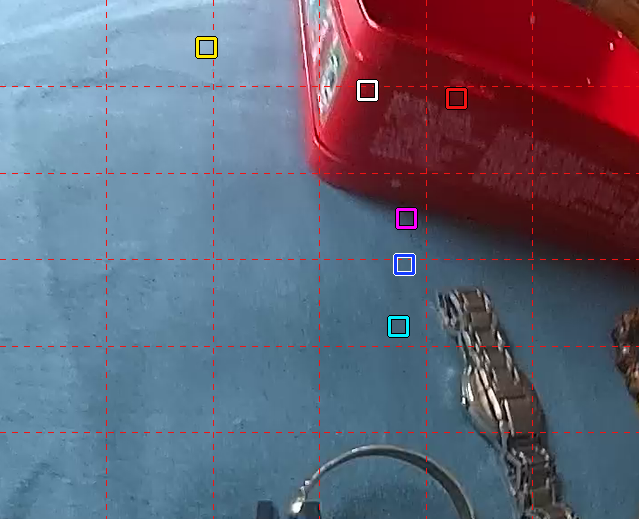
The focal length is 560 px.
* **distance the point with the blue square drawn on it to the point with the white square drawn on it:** 6 cm.
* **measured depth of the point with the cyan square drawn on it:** 18 cm.
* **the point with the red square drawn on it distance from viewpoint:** 19 cm.
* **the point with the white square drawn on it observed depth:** 19 cm.
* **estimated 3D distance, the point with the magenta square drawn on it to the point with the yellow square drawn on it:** 14 cm.
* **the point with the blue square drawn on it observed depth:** 20 cm.
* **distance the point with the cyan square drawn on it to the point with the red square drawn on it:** 9 cm.
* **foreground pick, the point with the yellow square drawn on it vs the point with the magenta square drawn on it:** The point with the magenta square drawn on it.
